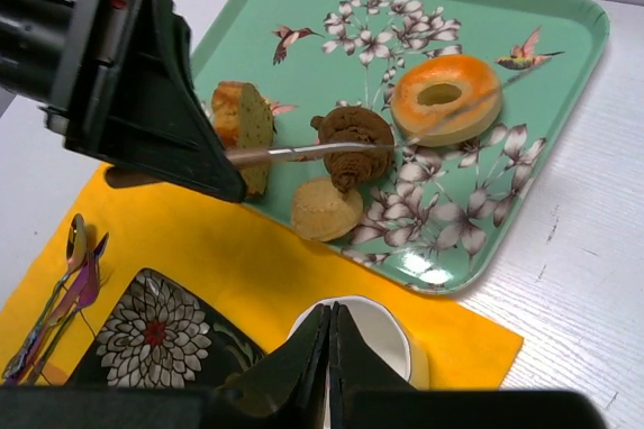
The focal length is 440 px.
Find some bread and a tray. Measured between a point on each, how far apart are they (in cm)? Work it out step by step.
Bread: at (447, 97), depth ≈ 39.6 cm
Tray: at (552, 57), depth ≈ 40.1 cm
Gap across the image ≈ 10.6 cm
Depth gap = 40.1 − 39.6 = 0.5 cm
Distance = √(gap across the image² + depth gap²) = √(10.6² + 0.5²) = 10.6 cm
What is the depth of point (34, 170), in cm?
62.4
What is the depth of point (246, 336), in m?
0.39
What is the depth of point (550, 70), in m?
0.40
